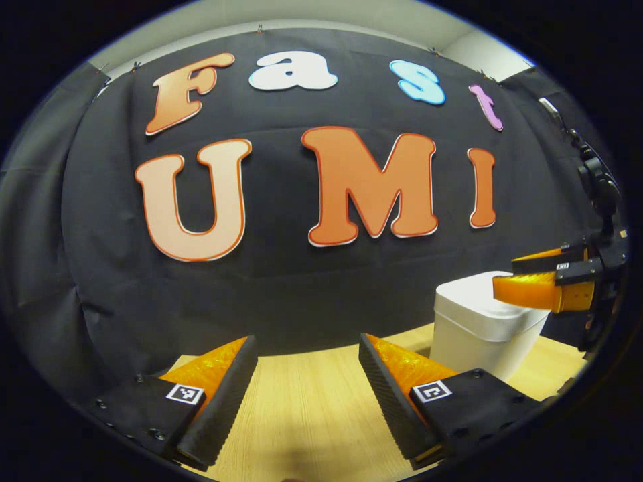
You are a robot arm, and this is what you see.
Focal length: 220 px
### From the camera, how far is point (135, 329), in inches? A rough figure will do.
15 in

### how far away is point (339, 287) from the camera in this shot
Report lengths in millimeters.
509 mm

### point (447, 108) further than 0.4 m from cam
yep

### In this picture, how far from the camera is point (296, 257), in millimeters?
479 mm

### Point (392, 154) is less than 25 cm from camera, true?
nope

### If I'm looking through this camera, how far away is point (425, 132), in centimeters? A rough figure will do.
51 cm

